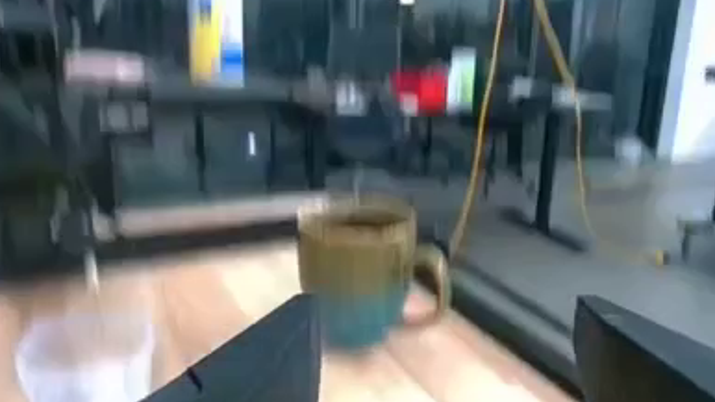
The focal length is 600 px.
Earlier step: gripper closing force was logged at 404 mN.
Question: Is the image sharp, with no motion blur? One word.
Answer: No

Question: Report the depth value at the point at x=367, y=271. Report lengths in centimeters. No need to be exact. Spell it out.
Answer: Forty-seven centimetres

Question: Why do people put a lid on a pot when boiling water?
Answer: A lid traps heat and steam, so the water boils faster.

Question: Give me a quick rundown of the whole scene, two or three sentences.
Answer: A two-tone mug sits on a light wood tabletop between two dark gripper fingers, with a whitish cup-like object at the lower left. Behind it are dark tables holding assorted blurry items, and yellow cables hang down on the right. The whole picture has noticeable motion blur.

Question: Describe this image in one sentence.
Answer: A blurry gripper-camera view shows a brown and teal mug on a light wooden surface, with a cluttered dark workspace behind it.

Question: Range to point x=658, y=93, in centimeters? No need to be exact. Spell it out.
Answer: Four hundred fifty centimetres

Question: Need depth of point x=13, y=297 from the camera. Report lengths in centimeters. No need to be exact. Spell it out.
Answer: Sixty-one centimetres

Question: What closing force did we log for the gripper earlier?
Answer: The logged gripper closing force was 404 mN.

